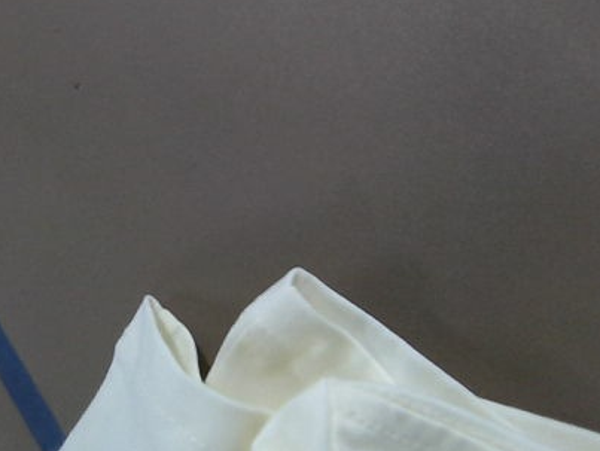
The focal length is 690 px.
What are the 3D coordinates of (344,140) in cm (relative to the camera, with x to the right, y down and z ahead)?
(1.3, -2.5, 20.0)

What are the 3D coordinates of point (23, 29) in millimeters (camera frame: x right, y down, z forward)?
(-95, -68, 228)

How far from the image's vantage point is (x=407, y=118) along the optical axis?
7.73 inches

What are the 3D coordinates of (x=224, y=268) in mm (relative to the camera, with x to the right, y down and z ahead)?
(-23, 13, 206)

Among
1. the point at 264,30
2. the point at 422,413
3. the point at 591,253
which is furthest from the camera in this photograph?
the point at 264,30

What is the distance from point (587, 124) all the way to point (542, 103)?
0.012 m

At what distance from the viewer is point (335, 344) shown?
177mm

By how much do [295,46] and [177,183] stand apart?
5.5cm

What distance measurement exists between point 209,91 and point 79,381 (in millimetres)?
101

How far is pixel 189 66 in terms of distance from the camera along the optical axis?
0.697ft

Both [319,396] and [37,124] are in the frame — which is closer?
[319,396]

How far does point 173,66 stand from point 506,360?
13.0 cm

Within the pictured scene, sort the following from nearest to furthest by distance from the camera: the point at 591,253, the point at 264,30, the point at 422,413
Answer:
the point at 422,413
the point at 591,253
the point at 264,30

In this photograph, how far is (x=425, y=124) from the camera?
0.641 feet

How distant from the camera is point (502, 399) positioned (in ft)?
0.611

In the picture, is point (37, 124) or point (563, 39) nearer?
point (563, 39)

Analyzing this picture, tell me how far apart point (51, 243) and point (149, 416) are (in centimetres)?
7.4

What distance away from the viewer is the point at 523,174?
189 mm

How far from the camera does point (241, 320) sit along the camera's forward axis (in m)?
0.183

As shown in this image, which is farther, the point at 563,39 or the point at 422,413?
the point at 563,39

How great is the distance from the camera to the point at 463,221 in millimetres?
191

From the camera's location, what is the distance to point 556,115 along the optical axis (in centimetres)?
18.8
